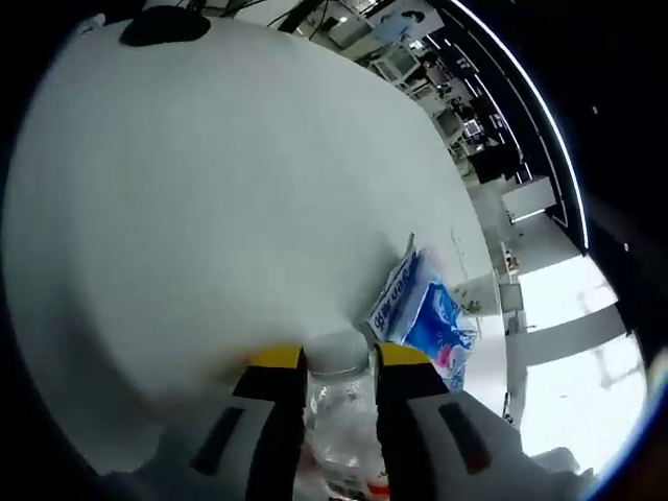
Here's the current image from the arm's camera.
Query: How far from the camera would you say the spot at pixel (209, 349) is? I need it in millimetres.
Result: About 86 millimetres.
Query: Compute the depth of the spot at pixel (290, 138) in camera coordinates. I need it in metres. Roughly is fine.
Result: Somewhere near 0.17 metres.
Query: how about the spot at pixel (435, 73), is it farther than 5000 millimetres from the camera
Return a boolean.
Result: false
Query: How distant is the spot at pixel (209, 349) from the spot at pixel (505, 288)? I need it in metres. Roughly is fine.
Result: ~3.39 metres
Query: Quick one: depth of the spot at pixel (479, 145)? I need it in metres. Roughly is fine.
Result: Its depth is about 2.83 metres.
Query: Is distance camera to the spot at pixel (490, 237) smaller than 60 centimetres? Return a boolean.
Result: false
